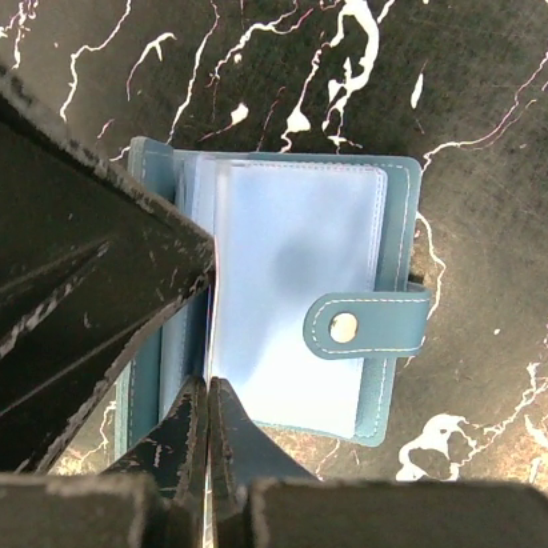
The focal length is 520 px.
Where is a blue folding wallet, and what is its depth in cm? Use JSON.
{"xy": [310, 316], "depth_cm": 15.7}
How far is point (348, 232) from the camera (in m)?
0.179
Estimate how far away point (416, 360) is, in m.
0.191
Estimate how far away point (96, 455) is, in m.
0.238
